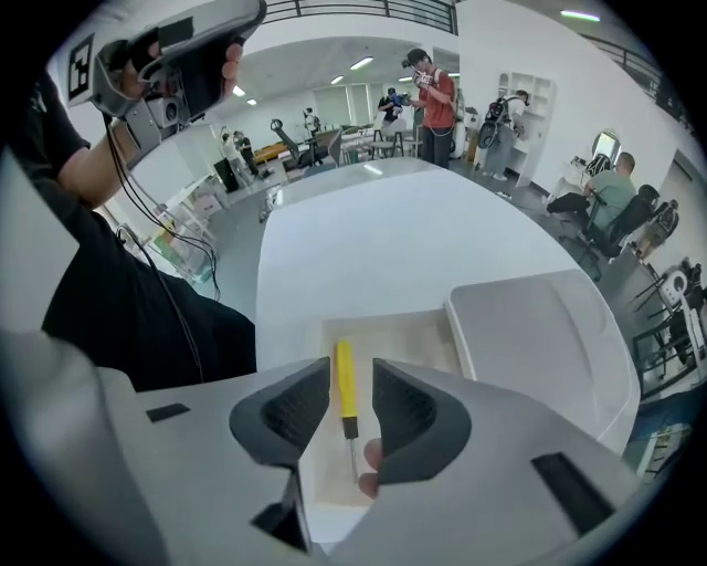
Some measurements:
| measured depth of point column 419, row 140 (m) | 2.02 |
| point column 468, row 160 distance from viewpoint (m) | 2.34 |
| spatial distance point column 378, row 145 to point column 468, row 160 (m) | 1.90 |
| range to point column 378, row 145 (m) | 1.88 |
